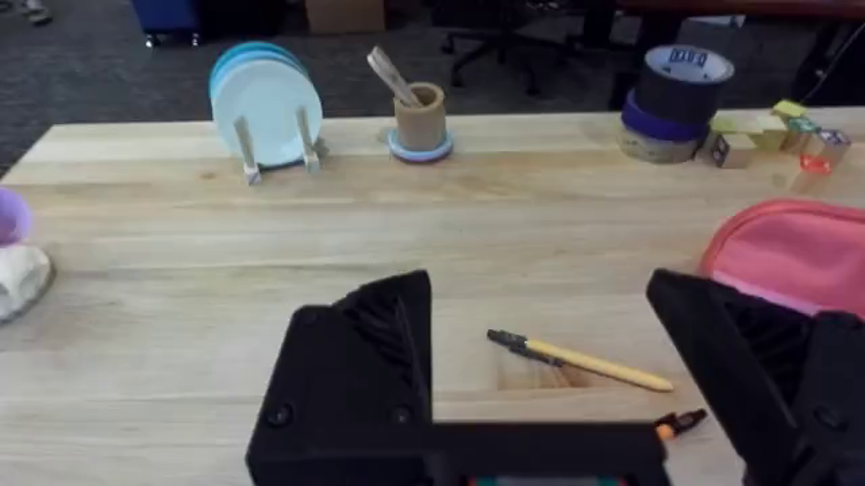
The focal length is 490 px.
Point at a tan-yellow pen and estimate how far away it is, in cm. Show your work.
Location: (581, 361)
Edges: (487, 336), (672, 389)
Size in the image = sqrt((672 - 487)^2 + (389 - 336)^2) = 192 px
Real size ≈ 14.5 cm
Distance from the camera = focal length * real size / size in the image = 490 * 14.5 / 192 = 37.0 cm
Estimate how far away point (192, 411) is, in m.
0.373
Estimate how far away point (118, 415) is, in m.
0.372
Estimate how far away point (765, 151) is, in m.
0.597
